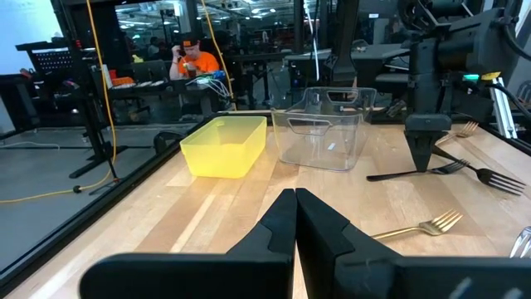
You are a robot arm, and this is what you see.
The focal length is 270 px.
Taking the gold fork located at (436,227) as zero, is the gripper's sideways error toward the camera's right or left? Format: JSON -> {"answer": "left"}
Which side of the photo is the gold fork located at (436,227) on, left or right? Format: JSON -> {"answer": "right"}
